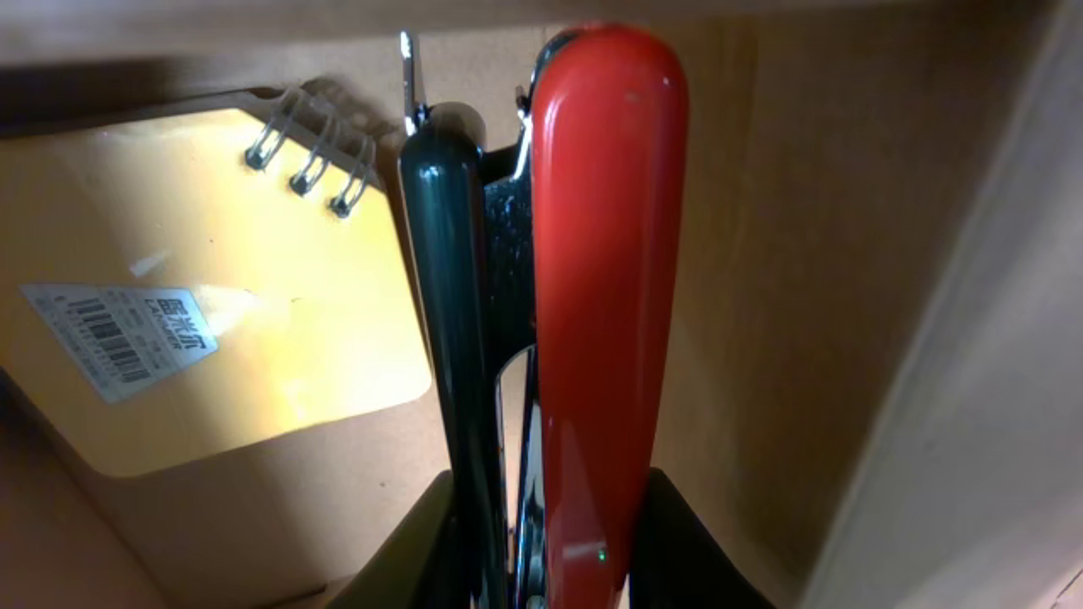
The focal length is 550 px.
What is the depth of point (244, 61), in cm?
10.6
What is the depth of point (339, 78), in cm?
11.3
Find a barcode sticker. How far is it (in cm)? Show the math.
Location: (132, 332)
Endpoints: (65, 347), (176, 289)
Apparent span = sqrt((176 - 65)^2 + (347 - 289)^2) = 125 px
Actual span: about 2.5 cm
Depth = focal length * actual span / apparent span = 550 * 2.5 / 125 = 11.0 cm
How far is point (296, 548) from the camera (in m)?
0.181
